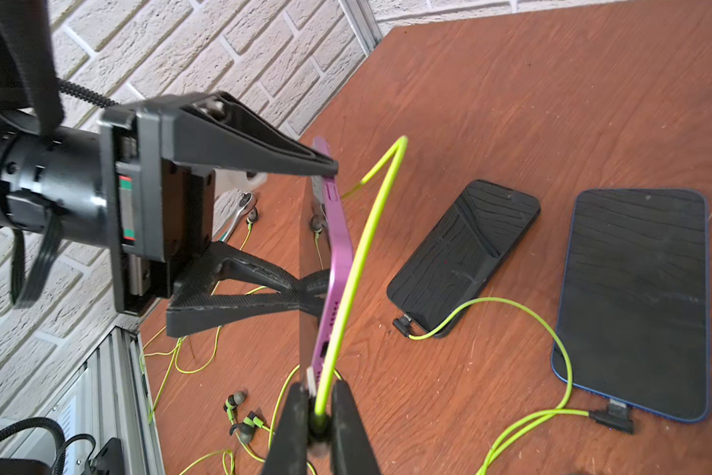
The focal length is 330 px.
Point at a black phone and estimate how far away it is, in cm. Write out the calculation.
Position in the image: (489, 217)
Edge pixels: (410, 319), (511, 189)
Size in pixels = √((511 − 410)² + (319 − 189)²) = 165 px
Real size ≈ 14.4 cm
Depth = focal length × real size / size in pixels = 330 × 14.4 / 165 = 28.8 cm
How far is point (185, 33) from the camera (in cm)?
52.1
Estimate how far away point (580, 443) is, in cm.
19.6
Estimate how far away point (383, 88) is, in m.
0.529
